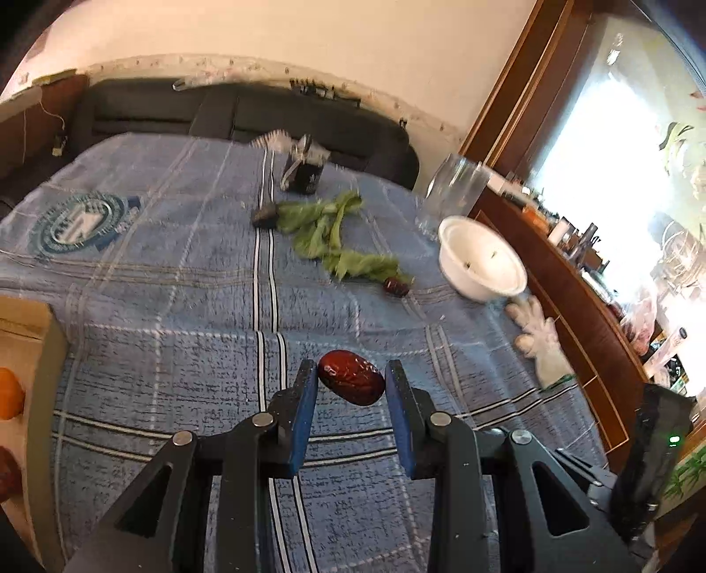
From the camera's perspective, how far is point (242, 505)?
0.045 m

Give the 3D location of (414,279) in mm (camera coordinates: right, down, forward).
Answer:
(76, -21, 321)

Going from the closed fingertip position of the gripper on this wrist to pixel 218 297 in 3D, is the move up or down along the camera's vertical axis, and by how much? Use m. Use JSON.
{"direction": "up", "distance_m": 0.034}

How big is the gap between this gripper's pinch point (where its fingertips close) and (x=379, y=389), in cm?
2.1

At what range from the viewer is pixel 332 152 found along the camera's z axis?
1074 mm

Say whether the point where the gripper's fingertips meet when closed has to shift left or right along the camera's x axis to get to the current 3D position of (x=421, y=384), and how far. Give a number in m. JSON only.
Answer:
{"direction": "right", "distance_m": 0.058}

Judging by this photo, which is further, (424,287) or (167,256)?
(424,287)

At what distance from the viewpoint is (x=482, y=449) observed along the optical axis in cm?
6.6

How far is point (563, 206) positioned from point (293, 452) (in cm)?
124.1

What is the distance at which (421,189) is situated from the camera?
147.2 cm

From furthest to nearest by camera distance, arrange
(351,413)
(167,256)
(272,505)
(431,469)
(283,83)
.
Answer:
1. (283,83)
2. (167,256)
3. (351,413)
4. (272,505)
5. (431,469)

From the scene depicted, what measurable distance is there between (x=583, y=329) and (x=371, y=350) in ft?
2.049

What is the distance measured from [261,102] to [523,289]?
1168 millimetres

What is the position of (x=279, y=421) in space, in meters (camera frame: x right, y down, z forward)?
(-0.023, 0.040, 0.078)

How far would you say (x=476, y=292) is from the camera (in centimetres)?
32.2

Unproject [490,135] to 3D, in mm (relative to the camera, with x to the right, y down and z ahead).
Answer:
(640, -749, 973)

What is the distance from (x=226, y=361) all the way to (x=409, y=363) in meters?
0.148

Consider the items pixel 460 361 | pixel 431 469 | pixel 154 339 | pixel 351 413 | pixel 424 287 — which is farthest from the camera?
pixel 424 287

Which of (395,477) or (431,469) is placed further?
(395,477)

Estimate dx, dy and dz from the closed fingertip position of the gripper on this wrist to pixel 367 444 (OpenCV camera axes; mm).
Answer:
(11, 64, 32)

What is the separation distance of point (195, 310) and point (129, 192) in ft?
0.750

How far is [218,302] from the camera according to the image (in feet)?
0.633

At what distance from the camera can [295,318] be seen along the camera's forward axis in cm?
21.0

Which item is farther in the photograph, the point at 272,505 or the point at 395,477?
the point at 395,477

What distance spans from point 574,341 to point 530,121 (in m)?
0.907

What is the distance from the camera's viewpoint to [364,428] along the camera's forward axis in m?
0.171

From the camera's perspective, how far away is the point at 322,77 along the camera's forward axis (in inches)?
39.55
